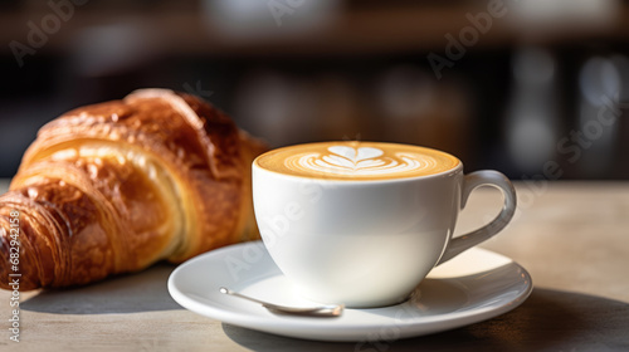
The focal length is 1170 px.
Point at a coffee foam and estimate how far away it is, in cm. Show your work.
Pixel: (356, 160)
Edges: (256, 160), (459, 162)
Size in the image = sqrt((459 - 256)^2 + (162 - 160)^2) = 203 px
Actual size ≈ 9.0 cm
Distance from the camera = focal length * actual size / size in the image = 1170 * 9.0 / 203 = 51.9 cm
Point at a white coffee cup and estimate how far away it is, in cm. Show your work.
Pixel: (366, 223)
Edges: (258, 225), (512, 215)
Size in the image = sqrt((512 - 258)^2 + (225 - 215)^2) = 254 px
Actual size ≈ 10.7 cm
Distance from the camera = focal length * actual size / size in the image = 1170 * 10.7 / 254 = 49.3 cm
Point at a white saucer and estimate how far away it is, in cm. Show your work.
Pixel: (413, 317)
Edges: (169, 289), (526, 297)
Size in the image = sqrt((526 - 169)^2 + (297 - 289)^2) = 357 px
Actual size ≈ 15.6 cm
Distance from the camera = focal length * actual size / size in the image = 1170 * 15.6 / 357 = 51.1 cm
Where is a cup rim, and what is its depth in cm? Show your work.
Pixel: (360, 181)
Edges: (252, 166), (461, 169)
Size in the image = sqrt((461 - 252)^2 + (169 - 166)^2) = 209 px
Actual size ≈ 9.0 cm
Distance from the camera = focal length * actual size / size in the image = 1170 * 9.0 / 209 = 50.4 cm
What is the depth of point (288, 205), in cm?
49.0
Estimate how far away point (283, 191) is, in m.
0.490
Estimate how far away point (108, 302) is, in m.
0.551
